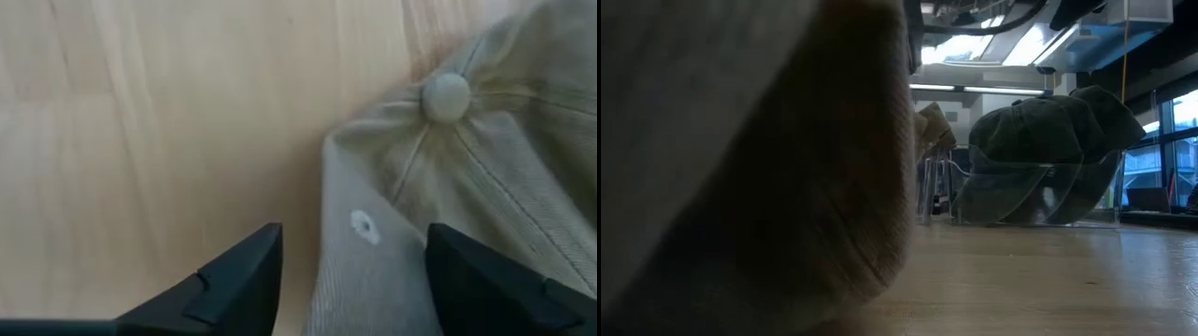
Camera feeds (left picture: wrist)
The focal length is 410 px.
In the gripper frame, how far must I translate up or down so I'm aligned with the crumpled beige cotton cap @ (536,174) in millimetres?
Up: 11 mm.

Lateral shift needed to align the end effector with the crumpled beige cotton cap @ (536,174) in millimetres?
Right: 57 mm.

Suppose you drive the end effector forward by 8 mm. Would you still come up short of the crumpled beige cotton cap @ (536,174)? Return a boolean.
True

